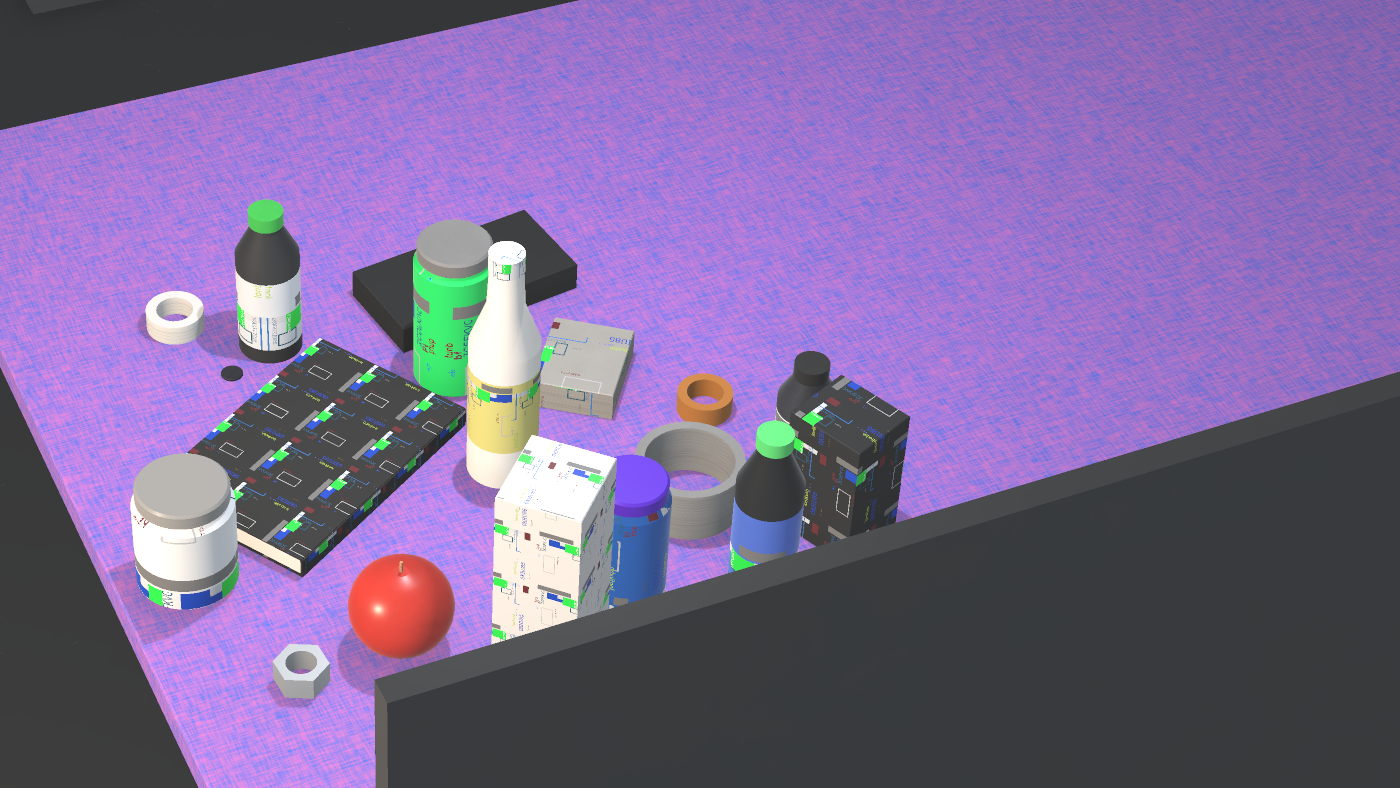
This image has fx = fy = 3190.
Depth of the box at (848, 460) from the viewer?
8.4 ft
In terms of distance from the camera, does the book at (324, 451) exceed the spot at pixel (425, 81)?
Nope
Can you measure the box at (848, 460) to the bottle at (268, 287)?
1.7 ft
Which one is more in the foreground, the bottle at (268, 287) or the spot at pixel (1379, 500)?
The spot at pixel (1379, 500)
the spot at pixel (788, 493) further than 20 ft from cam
Nope
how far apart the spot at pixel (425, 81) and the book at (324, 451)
1.8 ft
